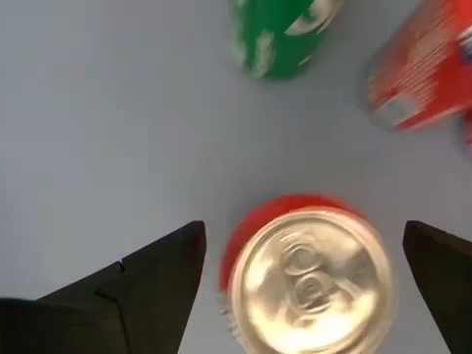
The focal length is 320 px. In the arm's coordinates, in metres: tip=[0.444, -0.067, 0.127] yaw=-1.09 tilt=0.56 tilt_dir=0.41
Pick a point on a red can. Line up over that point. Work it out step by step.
Red can: at (309, 280)
Where the gripper would land: (305, 235)
Error right in the image: about 0.001 m
Error up in the image: about -0.015 m
Image right, in the arm's axes = (cos(yaw), sin(yaw)) = (cos(-1.09), sin(-1.09)) = (0.462, -0.887)
Image up, in the arm's axes = (-sin(yaw), cos(yaw)) = (0.887, 0.462)
Move = error right * image right + error up * image up = 0.001 * (0.462, -0.887) + (-0.015) * (0.887, 0.462) = (-0.013, -0.008) m
New position = tip + move = (0.444, -0.067) + (-0.013, -0.008) = (0.431, -0.075) m
Distance to move = sqrt((-0.013)^2 + (-0.008)^2) = 0.015 m
Lined up before moving (within 0.02 m)? 0.015 < 0.02, so yes
